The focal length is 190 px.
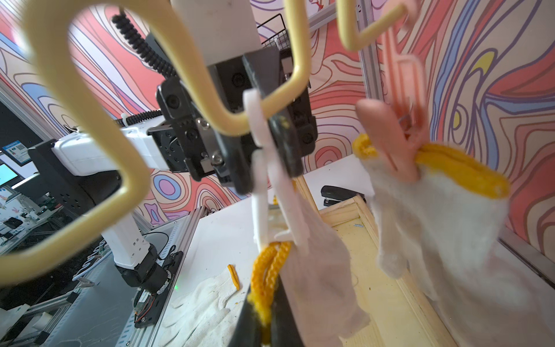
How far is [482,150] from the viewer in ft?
1.092

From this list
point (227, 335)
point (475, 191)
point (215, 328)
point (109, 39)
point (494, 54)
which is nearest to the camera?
point (475, 191)

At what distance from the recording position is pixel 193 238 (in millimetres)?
690

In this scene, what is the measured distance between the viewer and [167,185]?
30.53 inches

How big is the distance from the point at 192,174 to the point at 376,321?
0.341m

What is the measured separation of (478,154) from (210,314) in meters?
0.601

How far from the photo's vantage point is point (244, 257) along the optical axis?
1.706 feet

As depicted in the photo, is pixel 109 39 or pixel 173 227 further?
pixel 173 227

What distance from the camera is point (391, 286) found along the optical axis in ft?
1.056

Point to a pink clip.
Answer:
(390, 134)

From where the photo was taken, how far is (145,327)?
19.42 inches

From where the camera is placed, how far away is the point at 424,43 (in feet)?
1.234

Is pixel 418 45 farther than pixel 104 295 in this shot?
No

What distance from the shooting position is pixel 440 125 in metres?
0.408

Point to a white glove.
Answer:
(318, 270)

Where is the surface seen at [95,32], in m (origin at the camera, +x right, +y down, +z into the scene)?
(-0.468, -0.357, 0.527)

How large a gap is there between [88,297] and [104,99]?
656 millimetres

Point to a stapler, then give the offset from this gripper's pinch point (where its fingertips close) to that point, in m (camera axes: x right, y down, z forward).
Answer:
(339, 192), offset (0.176, -0.006, 0.387)

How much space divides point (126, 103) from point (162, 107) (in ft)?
2.112

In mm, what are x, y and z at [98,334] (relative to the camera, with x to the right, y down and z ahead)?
(-473, 423, 542)
